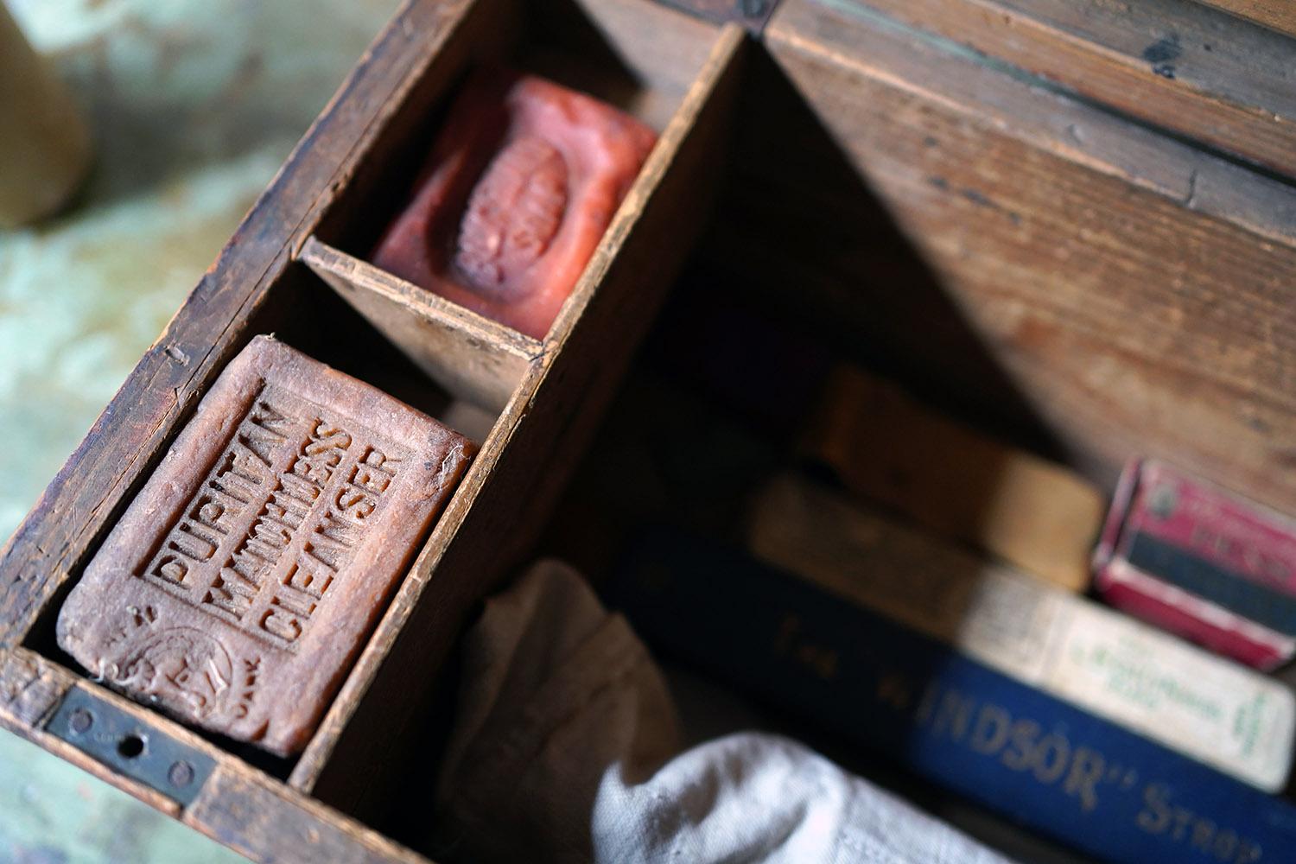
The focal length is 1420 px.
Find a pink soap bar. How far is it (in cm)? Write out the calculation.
Position in the image: (515, 197)
Endpoints: (437, 293), (593, 98)
Size in the image = √((593 - 437)² + (293 - 98)²) = 250 px
Real size ≈ 6.9 cm
Depth = focal length · real size / size in the image = 1420 · 6.9 / 250 = 39.2 cm
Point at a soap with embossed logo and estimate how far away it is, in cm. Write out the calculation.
Position in the image: (263, 547)
Endpoints: (142, 698), (384, 396)
Size in the image = √((384 - 142)² + (698 - 396)²) = 387 px
Real size ≈ 9.1 cm
Depth = focal length · real size / size in the image = 1420 · 9.1 / 387 = 33.4 cm
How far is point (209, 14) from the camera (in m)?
0.502
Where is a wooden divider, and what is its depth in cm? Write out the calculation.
Position in the image: (430, 328)
Endpoints: (303, 248), (518, 383)
Size in the image = √((518 - 303)² + (383 - 248)²) = 254 px
Real size ≈ 6.6 cm
Depth = focal length · real size / size in the image = 1420 · 6.6 / 254 = 36.9 cm
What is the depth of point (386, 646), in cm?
32.2
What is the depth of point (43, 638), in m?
0.330
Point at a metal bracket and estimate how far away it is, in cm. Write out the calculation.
Position in the image: (130, 746)
Endpoints: (57, 708), (202, 783)
Size in the image = √((202 - 57)² + (783 - 708)²) = 163 px
Real size ≈ 3.6 cm
Depth = focal length · real size / size in the image = 1420 · 3.6 / 163 = 31.4 cm
